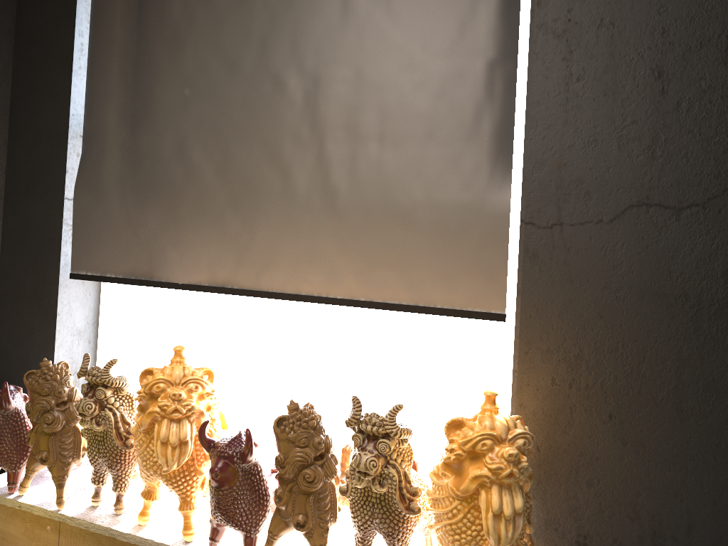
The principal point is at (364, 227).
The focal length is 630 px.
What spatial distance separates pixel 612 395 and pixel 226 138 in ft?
6.19

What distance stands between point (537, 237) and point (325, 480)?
103cm

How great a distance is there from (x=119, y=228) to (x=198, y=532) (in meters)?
1.49

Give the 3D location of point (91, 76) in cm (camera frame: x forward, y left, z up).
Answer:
(317, 137, 76)

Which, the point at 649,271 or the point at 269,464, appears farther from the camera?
the point at 269,464

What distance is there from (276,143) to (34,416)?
1408mm

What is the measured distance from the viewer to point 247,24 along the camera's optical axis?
282 centimetres

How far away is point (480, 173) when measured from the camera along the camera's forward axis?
2.39 metres

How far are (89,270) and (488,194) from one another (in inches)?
79.1

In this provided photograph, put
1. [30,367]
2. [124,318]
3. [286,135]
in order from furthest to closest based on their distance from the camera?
[124,318] → [30,367] → [286,135]

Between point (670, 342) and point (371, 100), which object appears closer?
point (670, 342)

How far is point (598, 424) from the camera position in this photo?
2.00 m

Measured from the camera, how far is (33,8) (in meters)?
3.34

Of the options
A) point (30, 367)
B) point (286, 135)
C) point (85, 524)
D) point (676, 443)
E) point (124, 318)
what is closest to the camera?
point (676, 443)

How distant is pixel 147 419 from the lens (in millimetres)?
2049

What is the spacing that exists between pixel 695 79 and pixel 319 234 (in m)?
1.48

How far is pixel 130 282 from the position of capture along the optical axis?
3.02 meters

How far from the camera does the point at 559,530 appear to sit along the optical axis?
2030 millimetres

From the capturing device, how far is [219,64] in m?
2.86

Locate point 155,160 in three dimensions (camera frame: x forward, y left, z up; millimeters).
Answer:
(2960, 982, 316)

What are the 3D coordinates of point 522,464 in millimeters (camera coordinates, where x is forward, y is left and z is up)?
(1634, -411, -616)

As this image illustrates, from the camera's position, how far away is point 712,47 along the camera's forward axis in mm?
1916

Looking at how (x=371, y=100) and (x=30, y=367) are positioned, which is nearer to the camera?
(x=371, y=100)
